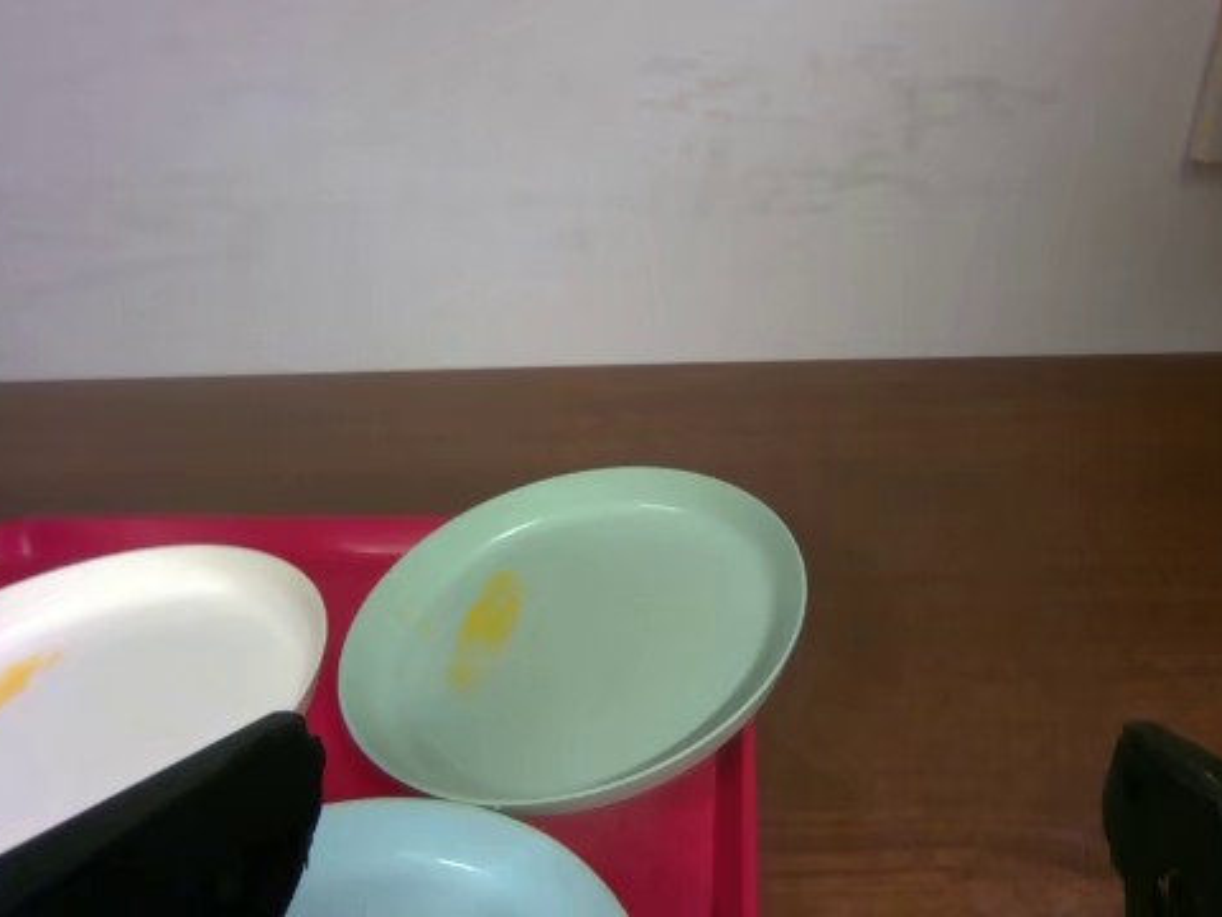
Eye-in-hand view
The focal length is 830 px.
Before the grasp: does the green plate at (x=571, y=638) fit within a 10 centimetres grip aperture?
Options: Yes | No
No
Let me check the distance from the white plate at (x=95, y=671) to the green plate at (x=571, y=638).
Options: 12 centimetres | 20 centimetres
20 centimetres
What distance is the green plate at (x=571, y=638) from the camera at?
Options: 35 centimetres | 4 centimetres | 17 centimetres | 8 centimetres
35 centimetres
